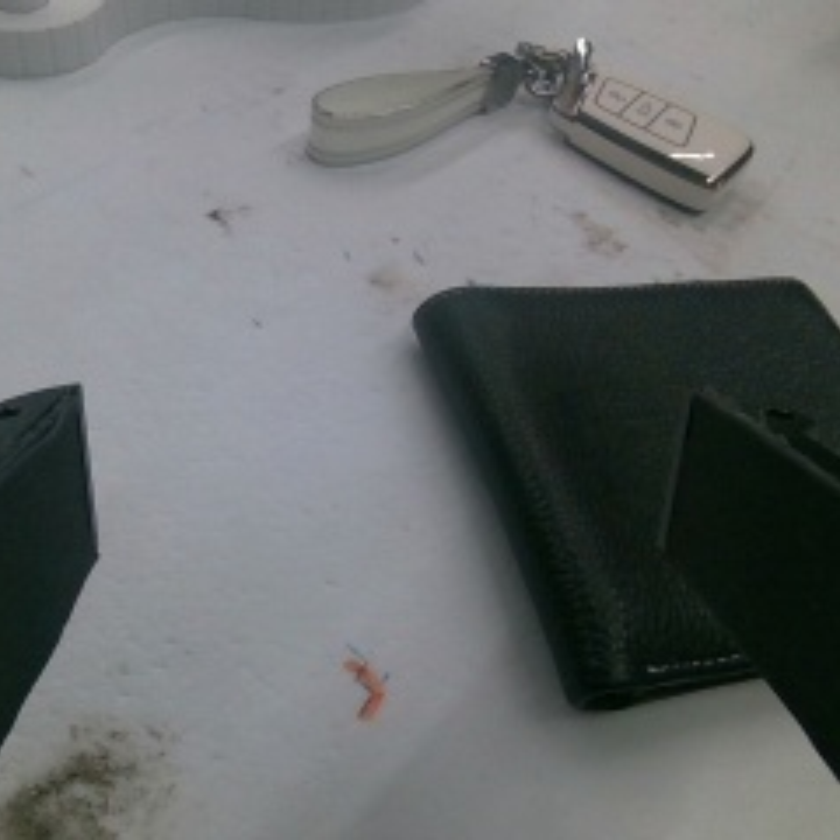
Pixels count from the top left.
How far is the wallet at (572, 369) from me, looking through this camera? Measure in centimeters. A rough figure will do.

18 cm.

What's the z-distance of the fob at (649, 134) from the camera? Measure in centimeters. A rough figure will do.

25 cm.

How long would the fob at (649, 134) be if I held it up to a ruler? Measure in centimeters. A rough figure will do.

6 cm.

